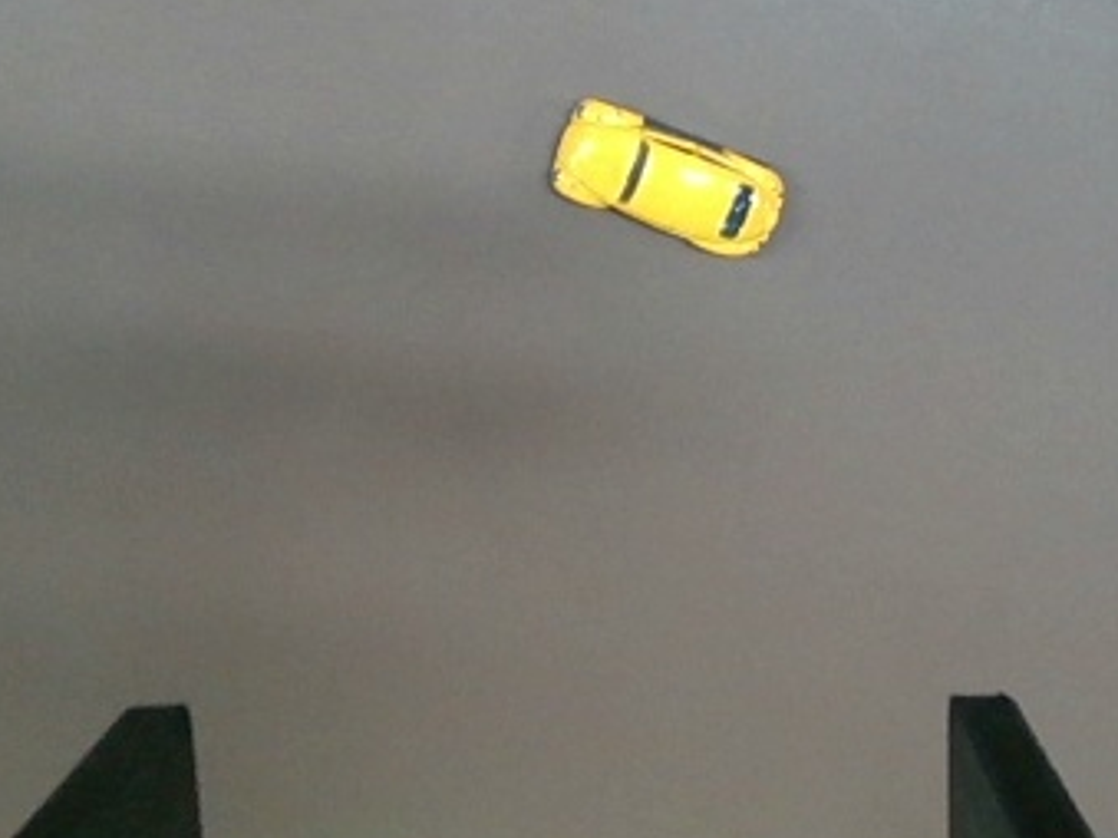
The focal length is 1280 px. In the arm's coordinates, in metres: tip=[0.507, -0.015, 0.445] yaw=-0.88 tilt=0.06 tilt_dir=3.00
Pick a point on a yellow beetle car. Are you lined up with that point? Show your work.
Yellow beetle car: pixel (677, 183)
Where the gripper would land: (671, 236)
Offset right in the picture ≈ 0.003 m
Offset up in the picture ≈ 0.026 m
Picture right, in the arm's axes = (cos(yaw), sin(yaw)) = (cos(-0.88), sin(-0.88)) = (0.637, -0.771)
Picture up, in the arm's axes = (-sin(yaw), cos(yaw)) = (0.771, 0.637)
Move = offset right · picture right + offset up · picture up = 0.003 · (0.637, -0.771) + 0.026 · (0.771, 0.637) = (0.022, 0.014) m
Goal = tip + move = (0.507, -0.015) + (0.022, 0.014) = (0.529, -0.001) m
Length of the move = √(0.022² + 0.014²) = 0.026 m
Lined up (within 0.02 m)? 0.026 ≥ 0.02, so no
